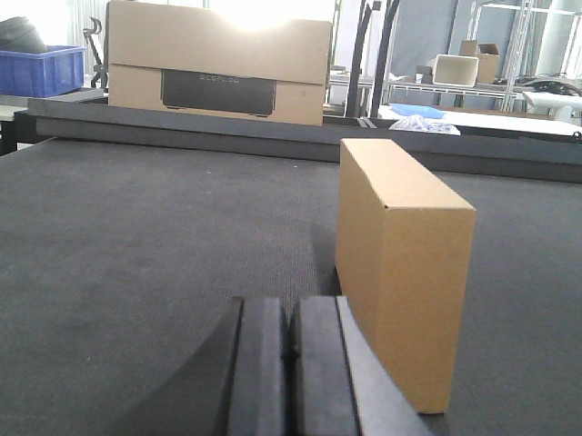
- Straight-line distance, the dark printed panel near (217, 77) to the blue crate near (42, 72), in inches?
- Roughly 36.1 in in a straight line.
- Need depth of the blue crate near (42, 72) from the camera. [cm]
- Around 156.1 cm.
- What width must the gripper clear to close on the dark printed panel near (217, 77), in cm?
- It's about 7.4 cm across.
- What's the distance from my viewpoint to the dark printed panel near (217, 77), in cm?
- Roughly 98.2 cm from the viewpoint.
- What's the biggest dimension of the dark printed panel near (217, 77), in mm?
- 249 mm end to end.
